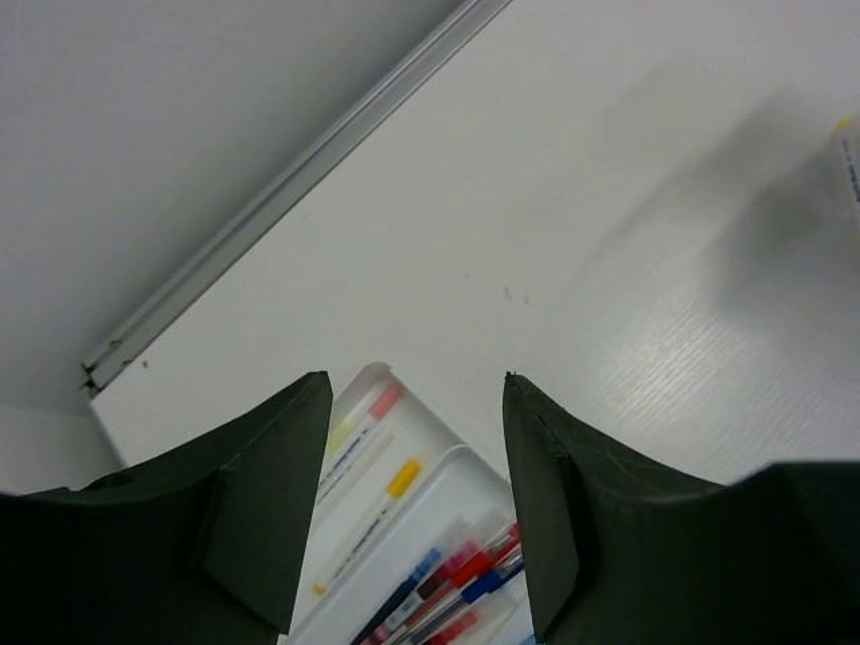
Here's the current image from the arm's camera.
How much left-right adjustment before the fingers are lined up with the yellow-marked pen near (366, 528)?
Left: 1.8 inches
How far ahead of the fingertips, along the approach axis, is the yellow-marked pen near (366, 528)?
2.3 inches
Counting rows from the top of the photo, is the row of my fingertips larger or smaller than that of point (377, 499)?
Smaller
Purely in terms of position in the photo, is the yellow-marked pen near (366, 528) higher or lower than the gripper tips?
Lower
